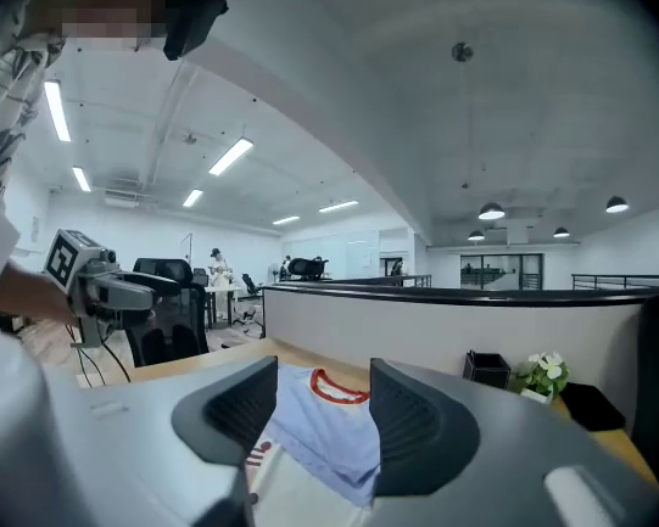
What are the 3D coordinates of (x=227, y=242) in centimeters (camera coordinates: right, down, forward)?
(-342.9, -71.5, 568.2)

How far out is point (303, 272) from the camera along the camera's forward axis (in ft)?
4.583

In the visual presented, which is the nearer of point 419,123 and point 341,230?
point 419,123

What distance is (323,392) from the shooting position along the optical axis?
41.6 centimetres

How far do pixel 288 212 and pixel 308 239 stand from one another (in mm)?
1366

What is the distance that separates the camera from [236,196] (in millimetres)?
5464

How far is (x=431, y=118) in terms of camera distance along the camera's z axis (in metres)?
2.242

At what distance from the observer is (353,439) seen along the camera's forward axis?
25.6 cm

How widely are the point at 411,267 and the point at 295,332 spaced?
15.459 ft

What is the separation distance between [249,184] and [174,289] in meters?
5.538

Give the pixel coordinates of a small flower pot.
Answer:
(541, 376)

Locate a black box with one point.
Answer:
[489, 369]

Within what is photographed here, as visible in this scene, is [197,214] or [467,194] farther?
[197,214]

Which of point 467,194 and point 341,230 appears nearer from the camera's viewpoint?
point 467,194

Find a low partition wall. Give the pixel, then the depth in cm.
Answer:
(447, 319), 42.5 cm

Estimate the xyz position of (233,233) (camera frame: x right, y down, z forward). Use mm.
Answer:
(-3307, -1069, 5868)

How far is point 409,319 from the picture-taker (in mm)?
483

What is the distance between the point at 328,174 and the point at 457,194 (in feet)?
11.532

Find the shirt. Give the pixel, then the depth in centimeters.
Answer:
(330,436), 26.6 centimeters

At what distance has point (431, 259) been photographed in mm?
6452

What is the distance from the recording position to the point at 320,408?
35.1 centimetres
